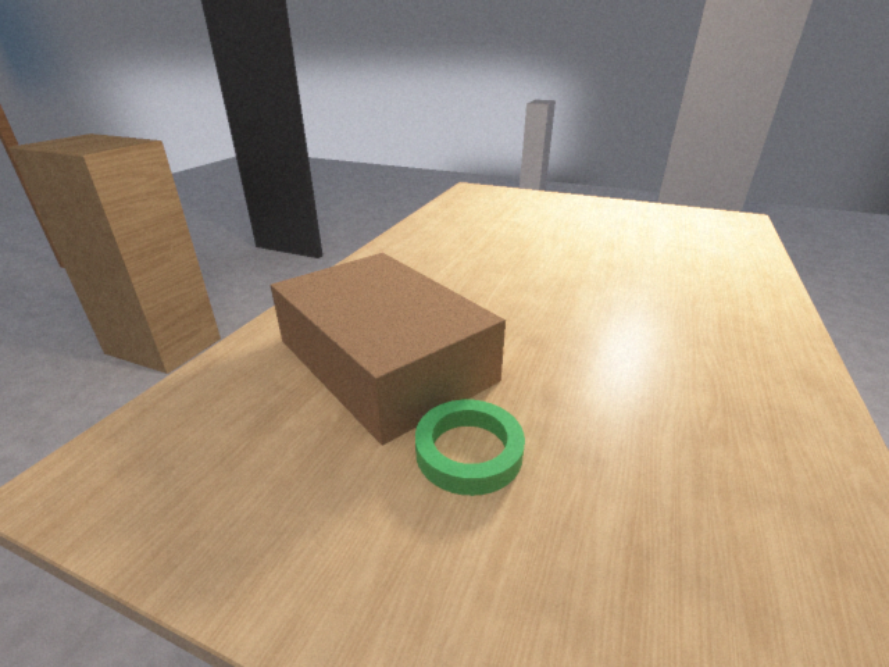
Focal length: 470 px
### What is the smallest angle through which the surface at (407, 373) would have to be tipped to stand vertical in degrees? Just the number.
1

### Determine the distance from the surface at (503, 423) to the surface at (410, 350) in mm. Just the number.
122

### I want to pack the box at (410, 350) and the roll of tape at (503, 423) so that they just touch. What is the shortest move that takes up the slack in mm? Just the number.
8

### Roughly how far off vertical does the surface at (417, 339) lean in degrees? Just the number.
90

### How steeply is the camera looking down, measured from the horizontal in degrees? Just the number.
32

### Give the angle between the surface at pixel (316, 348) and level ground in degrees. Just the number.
90

